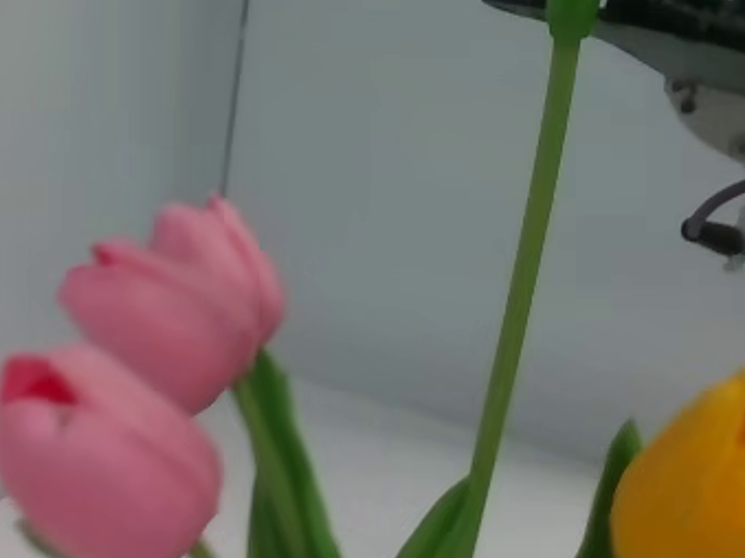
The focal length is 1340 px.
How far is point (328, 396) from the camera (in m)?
1.059
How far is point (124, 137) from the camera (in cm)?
91.3
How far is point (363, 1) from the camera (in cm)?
106.8
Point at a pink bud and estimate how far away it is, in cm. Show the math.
Pixel: (106, 469)
Edges: (1, 391), (197, 540)
Apparent size = sqrt((197 - 1)^2 + (540 - 391)^2) = 246 px
Real size: about 4.4 cm
Depth = focal length * real size / apparent size = 1340 * 4.4 / 246 = 24.0 cm
